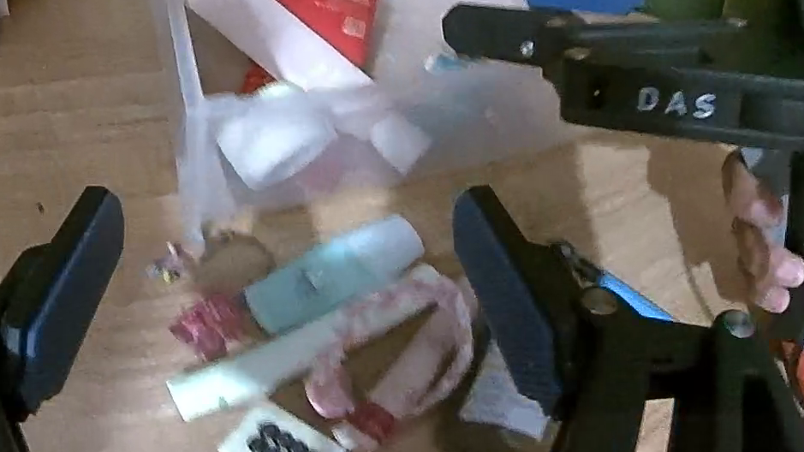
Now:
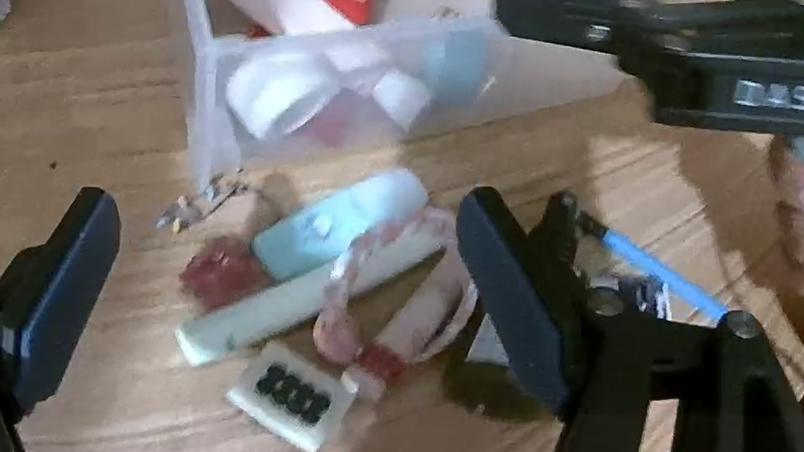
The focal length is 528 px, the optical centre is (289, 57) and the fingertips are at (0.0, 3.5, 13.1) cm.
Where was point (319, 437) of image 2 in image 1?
out of view
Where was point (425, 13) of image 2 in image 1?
[425, 48]
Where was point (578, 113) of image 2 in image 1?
[575, 153]
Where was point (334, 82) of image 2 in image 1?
[328, 125]
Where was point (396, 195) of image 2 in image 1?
[390, 246]
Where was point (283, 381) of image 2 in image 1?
[274, 438]
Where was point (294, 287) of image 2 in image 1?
[286, 342]
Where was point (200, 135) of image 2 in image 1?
[191, 179]
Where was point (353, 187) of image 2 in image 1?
[347, 237]
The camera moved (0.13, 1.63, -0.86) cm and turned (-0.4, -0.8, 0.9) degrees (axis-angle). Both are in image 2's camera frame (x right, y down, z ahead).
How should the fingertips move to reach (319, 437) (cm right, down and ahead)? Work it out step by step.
Same point in image 1: out of view, so can't triangulate
Depth ≈ 12.8 cm
Right of the camera ≈ 0.9 cm
Down from the camera ≈ 11.4 cm
Offset = (right, down, depth) − fingertips = (0.9, 11.4, 12.8) − (0.0, 3.5, 13.1) = (0.9, 7.9, -0.3) cm
Between the fingers? no
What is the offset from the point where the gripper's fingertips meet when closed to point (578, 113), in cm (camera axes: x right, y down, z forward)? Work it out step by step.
Same point in image 1: (575, 153)
Lens distortion: too large to triangulate
Depth ≈ 26.7 cm
Right of the camera ≈ 16.5 cm
Down from the camera ≈ 3.2 cm
Offset = (right, down, depth) − fingertips = (16.5, 3.2, 26.7) − (0.0, 3.5, 13.1) = (16.5, -0.3, 13.6) cm
Between the fingers? no
